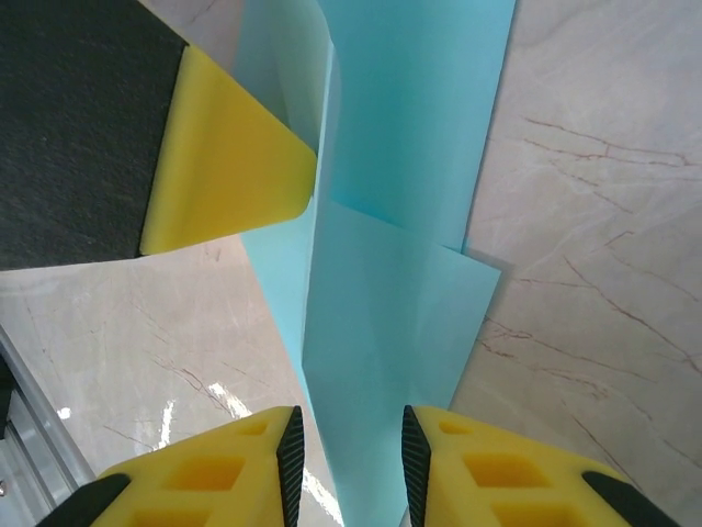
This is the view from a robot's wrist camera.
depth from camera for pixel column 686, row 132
about 3 inches
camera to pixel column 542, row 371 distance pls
about 4 inches
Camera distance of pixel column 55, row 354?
about 9 inches
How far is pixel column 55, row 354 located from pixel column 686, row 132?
about 11 inches
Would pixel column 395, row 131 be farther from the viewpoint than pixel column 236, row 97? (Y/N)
Y
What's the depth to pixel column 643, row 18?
about 3 inches
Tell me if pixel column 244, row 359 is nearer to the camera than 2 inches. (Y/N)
N
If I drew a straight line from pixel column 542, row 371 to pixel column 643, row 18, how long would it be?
about 3 inches
